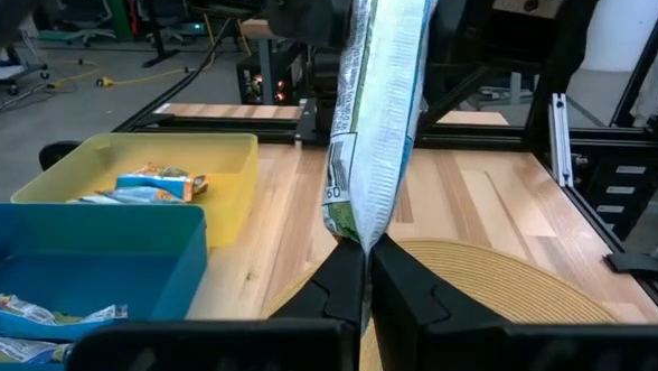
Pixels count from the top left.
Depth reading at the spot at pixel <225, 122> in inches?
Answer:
28.4 inches
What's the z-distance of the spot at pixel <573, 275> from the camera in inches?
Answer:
15.5 inches
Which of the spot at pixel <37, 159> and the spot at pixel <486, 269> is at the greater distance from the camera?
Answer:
the spot at pixel <37, 159>
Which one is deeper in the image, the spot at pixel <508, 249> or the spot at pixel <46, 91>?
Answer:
the spot at pixel <46, 91>
